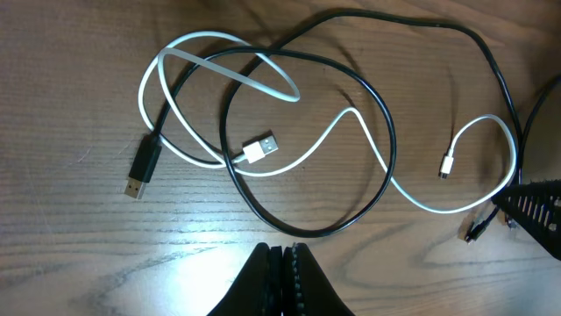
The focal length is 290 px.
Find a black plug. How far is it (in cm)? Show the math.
Pixel: (149, 150)
Endpoints: (133, 161), (154, 168)
Size in the image = sqrt((154 - 133)^2 + (168 - 161)^2) = 22 px
Real size ≈ 1.5 cm
Depth = focal length * real size / size in the image = 290 * 1.5 / 22 = 19.8 cm
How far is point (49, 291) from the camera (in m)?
0.20
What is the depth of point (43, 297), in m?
0.20
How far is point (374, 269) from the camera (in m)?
0.29
